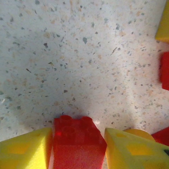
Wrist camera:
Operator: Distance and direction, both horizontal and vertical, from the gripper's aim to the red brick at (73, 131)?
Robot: left: 0.1 in, up: 0.3 in
